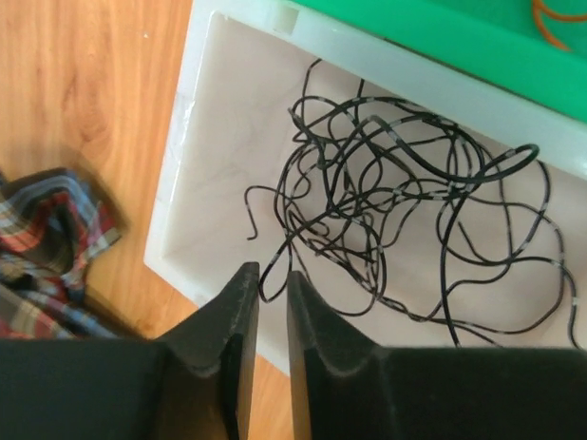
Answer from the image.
Q: Looking at this photo's reflection in a mirror, which side of the picture is the plaid cloth @ [19, 232] on, right or left?
A: Right.
Q: If the white bin @ [195, 258] were shoved to the right across the picture, would it head toward the middle or the edge?
A: The middle.
